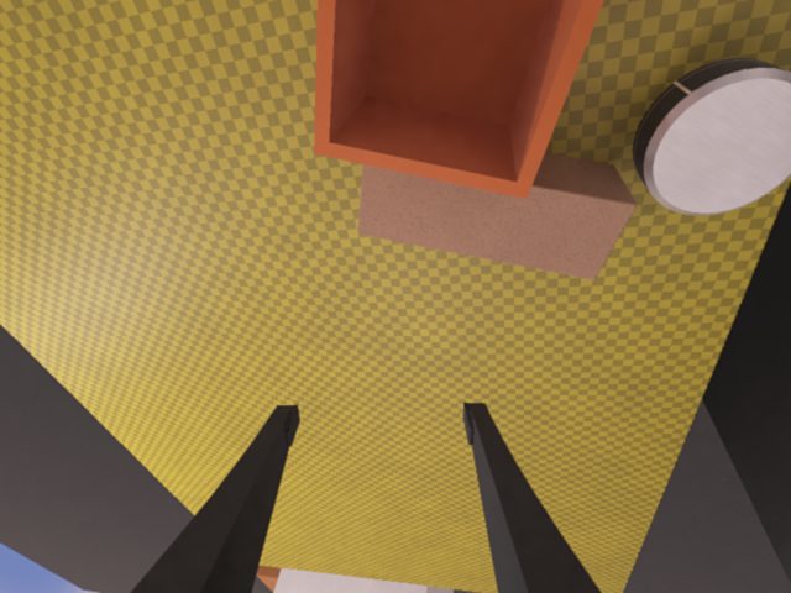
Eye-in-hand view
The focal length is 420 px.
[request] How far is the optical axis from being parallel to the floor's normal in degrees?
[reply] 41
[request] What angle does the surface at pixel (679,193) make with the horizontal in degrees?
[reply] 0
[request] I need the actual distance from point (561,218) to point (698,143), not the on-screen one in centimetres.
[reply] 8
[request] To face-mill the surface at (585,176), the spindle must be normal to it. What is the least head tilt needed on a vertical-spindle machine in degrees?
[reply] 90
